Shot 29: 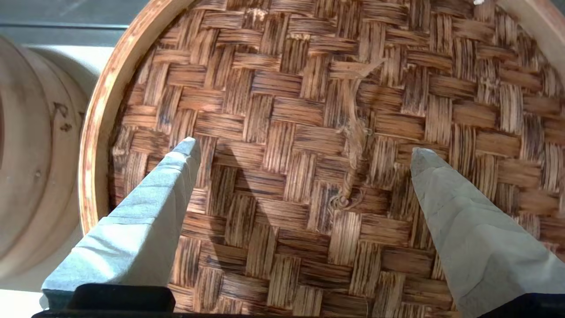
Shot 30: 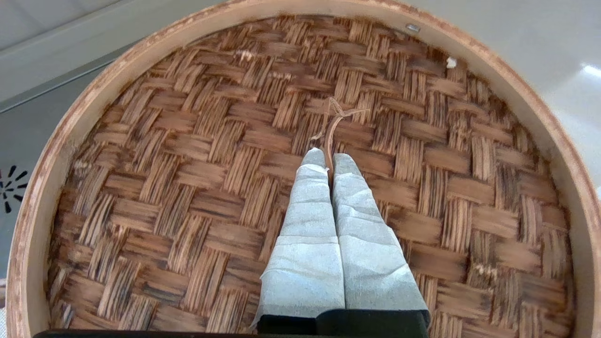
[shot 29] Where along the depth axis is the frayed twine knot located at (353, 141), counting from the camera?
14.0 cm

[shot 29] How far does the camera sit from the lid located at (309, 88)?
14.5 cm

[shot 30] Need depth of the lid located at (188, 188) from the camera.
15.5 cm

